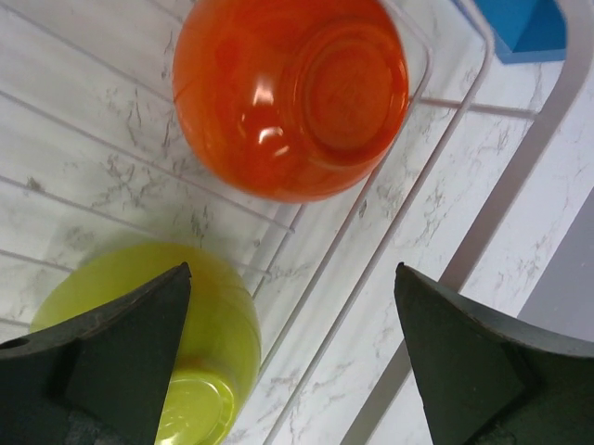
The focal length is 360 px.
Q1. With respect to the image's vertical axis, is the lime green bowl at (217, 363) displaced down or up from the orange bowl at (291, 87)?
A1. down

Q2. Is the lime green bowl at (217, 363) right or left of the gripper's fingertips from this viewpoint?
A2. left

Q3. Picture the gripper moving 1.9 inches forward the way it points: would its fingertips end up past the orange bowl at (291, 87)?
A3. Yes.

